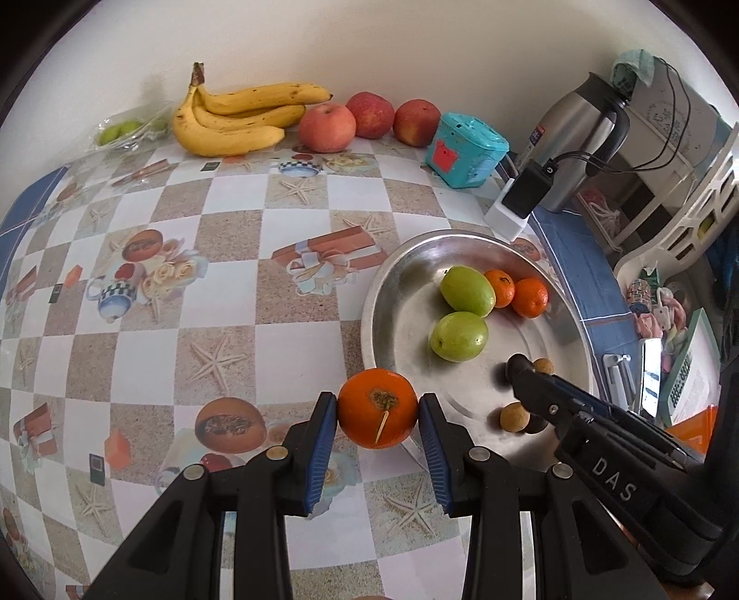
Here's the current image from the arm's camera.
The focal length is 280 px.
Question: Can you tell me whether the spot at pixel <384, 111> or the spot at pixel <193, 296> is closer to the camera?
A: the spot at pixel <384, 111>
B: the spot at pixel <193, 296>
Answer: B

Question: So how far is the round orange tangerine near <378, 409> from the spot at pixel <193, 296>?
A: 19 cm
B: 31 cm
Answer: A

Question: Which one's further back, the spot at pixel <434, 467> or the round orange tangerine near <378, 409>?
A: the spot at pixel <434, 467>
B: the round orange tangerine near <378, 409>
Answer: B

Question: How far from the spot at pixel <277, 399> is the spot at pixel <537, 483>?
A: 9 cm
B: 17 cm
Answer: B

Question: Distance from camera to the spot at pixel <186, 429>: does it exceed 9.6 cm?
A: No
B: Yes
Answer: B

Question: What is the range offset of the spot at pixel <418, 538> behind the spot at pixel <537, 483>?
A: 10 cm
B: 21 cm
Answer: A

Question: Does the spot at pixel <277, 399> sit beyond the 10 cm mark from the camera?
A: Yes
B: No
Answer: A

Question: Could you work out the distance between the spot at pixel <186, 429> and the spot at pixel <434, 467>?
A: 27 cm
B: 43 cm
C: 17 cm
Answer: C

